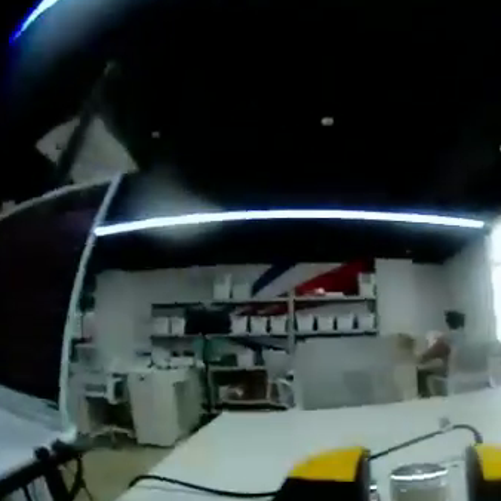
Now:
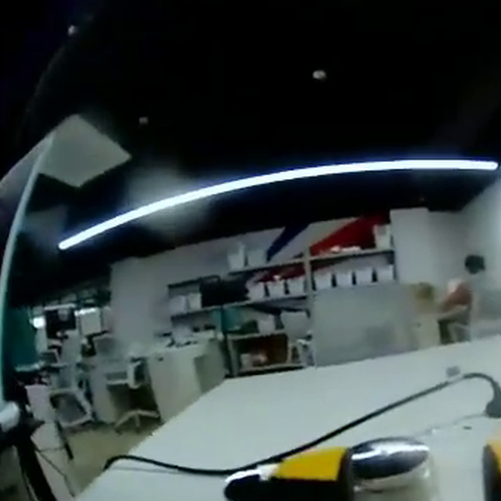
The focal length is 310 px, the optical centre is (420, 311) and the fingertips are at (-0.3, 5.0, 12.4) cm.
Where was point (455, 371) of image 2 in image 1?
[446, 422]
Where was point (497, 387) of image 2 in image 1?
[479, 437]
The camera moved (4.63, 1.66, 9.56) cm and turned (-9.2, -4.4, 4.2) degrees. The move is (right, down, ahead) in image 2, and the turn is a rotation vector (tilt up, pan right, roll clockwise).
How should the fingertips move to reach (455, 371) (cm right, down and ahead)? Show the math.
Match in image 1: (446, 422)
Lens distortion: too large to triangulate
Depth ≈ 35.5 cm
Right of the camera ≈ 4.2 cm
Down from the camera ≈ 6.9 cm
Offset = (right, down, depth) - fingertips = (4.2, 6.9, 35.5) - (-0.3, 5.0, 12.4) = (4.5, 1.9, 23.1) cm
If I closed now, would that point be between the fingertips? no
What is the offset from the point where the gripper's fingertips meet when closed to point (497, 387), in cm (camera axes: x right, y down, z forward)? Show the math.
Match in image 1: (479, 437)
Lens distortion: too large to triangulate
Depth ≈ 36.1 cm
Right of the camera ≈ 9.4 cm
Down from the camera ≈ 9.2 cm
Offset = (right, down, depth) - fingertips = (9.4, 9.2, 36.1) - (-0.3, 5.0, 12.4) = (9.7, 4.2, 23.7) cm
If I closed now, would that point be between the fingertips? no
